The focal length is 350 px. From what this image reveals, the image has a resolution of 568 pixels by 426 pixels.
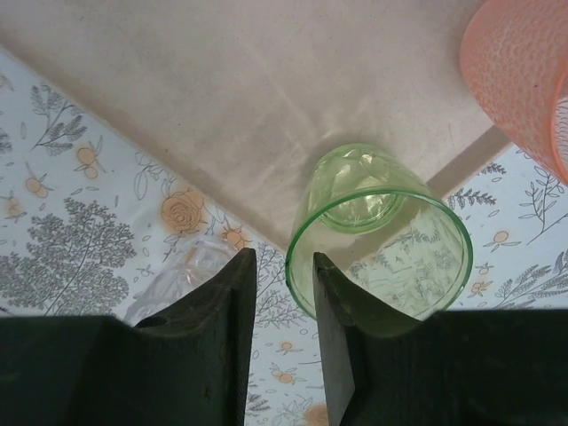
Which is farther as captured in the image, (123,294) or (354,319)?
(123,294)

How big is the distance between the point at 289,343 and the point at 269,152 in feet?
0.544

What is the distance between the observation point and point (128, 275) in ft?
0.855

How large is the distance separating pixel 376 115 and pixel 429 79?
3.0 centimetres

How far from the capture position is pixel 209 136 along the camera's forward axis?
7.79 inches

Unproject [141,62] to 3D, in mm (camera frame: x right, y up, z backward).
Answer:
(-73, 79, -181)

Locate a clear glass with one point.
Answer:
[177, 275]

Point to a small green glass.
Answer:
(382,240)

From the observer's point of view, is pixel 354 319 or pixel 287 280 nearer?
pixel 354 319

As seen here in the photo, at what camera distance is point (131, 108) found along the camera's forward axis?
0.193 metres

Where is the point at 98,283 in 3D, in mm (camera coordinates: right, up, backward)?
(-141, -54, -267)

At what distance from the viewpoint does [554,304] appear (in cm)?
24.3

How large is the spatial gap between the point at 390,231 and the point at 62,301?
0.858 feet

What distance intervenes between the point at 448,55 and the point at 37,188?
10.16 inches

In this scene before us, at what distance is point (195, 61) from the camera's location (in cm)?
17.8

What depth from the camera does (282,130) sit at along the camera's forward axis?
19.3cm

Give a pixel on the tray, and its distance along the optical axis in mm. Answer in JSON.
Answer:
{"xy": [222, 106], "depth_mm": 189}

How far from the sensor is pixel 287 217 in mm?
220

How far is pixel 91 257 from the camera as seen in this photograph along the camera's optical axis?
0.836 ft

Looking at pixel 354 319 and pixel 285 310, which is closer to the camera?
pixel 354 319

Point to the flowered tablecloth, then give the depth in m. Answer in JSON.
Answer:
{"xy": [71, 231], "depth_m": 0.244}
